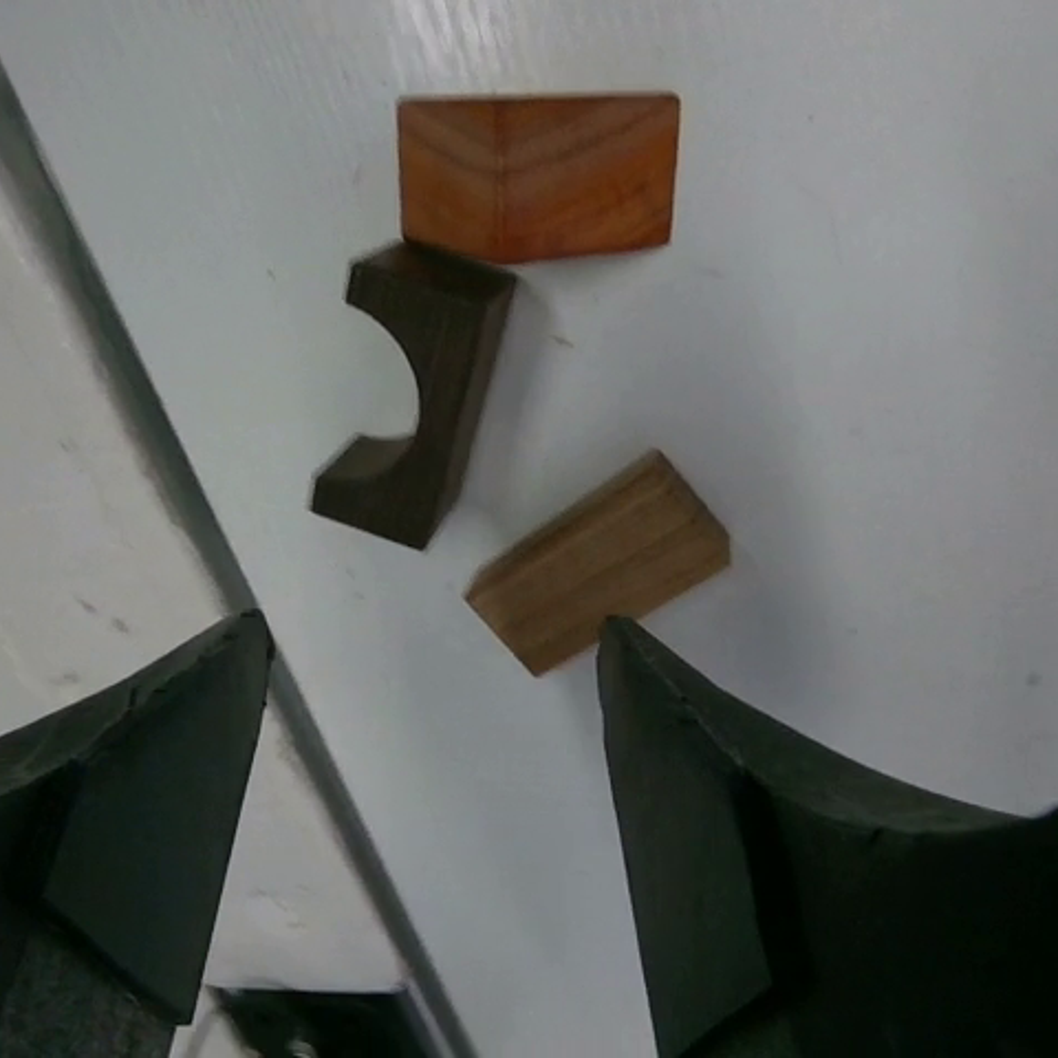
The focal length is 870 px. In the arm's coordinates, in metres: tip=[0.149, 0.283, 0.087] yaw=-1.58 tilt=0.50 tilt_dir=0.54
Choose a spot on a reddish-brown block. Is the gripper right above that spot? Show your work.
Reddish-brown block: at (510, 181)
Spot straight below the gripper: (525, 469)
Offset right in the picture ≈ 0.002 m
Offset up in the picture ≈ 0.069 m
Picture right, in the arm's axes = (cos(yaw), sin(yaw)) = (cos(-1.58), sin(-1.58)) = (-0.009, -1.000)
Picture up, in the arm's axes = (-sin(yaw), cos(yaw)) = (1.000, -0.009)
Move = offset right × picture right + offset up × picture up = 0.002 × (-0.009, -1.000) + 0.069 × (1.000, -0.009) = (0.069, -0.003) m
Target = tip + move = (0.149, 0.283) + (0.069, -0.003) = (0.218, 0.280) m
Distance to move = √(0.069² + (-0.003)²) = 0.069 m
Lined up (within 0.02 m)? 0.069 ≥ 0.02, so no
